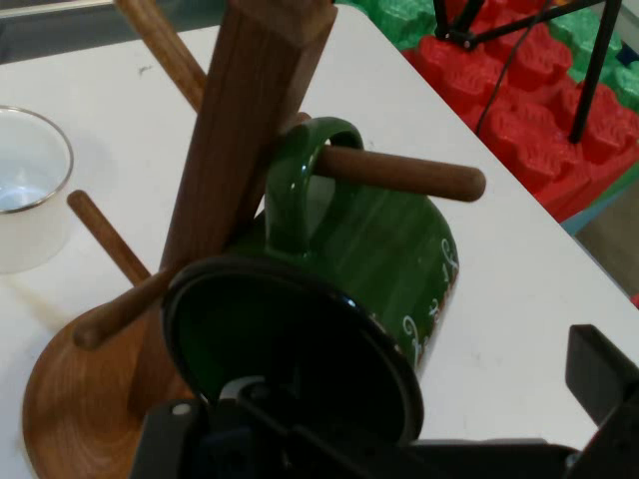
Input: Tell me the distance between the camera and the white cup located at (25,190). (in centimeters) A rough figure will do. Reply in plain English.
Output: Looks like 45 cm.
Input: Checking: how far is the wooden mug tree located at (251,109) from my camera right now? (in centimeters) A rough figure will do. Reply in plain English.
Output: I'd say 17 cm.
Input: Does the dark green mug located at (399,250) lie beyond 10 cm of the camera? (yes/no)
Output: Yes.
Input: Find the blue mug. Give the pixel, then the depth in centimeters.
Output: I can't answer that: there isn't a blue mug in the photo.
